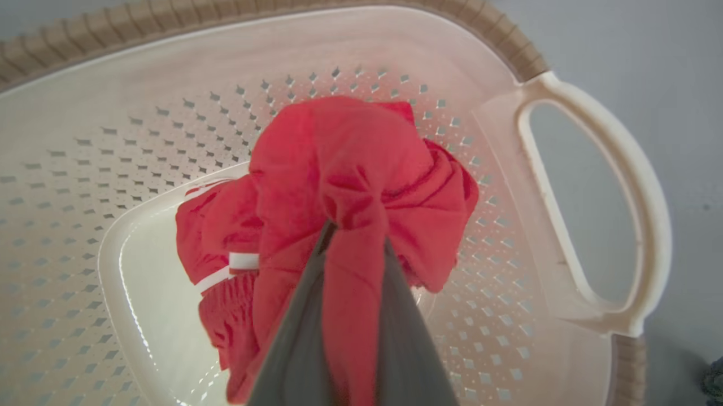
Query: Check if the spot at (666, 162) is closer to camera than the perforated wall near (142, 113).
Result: No
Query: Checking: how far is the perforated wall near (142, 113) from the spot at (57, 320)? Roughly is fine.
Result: It comes to 14 cm.
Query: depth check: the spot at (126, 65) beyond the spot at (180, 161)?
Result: No
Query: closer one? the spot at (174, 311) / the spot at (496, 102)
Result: The spot at (496, 102) sits closer.
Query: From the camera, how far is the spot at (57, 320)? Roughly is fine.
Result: Somewhere near 16 cm.
